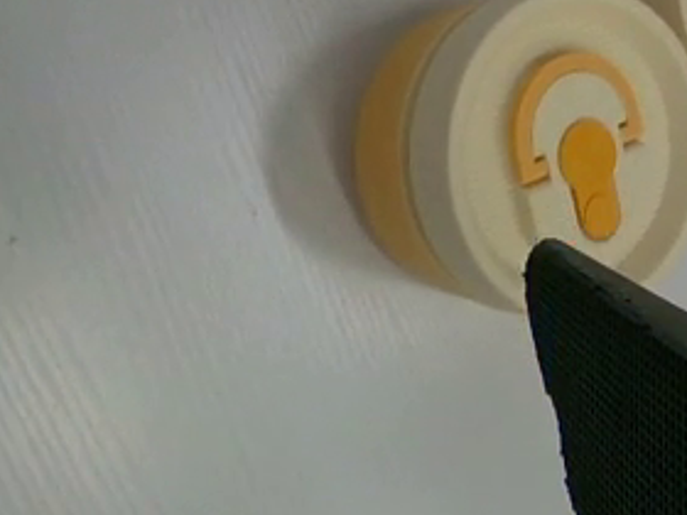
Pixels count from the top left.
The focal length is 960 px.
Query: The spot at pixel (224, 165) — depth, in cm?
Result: 34 cm.
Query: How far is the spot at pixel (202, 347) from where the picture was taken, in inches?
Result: 14 in.
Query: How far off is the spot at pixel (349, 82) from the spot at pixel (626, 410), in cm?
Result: 26 cm.
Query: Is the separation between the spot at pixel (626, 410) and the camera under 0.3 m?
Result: Yep.
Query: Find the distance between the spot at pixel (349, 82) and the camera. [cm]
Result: 36 cm.
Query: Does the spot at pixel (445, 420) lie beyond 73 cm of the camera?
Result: Nope.
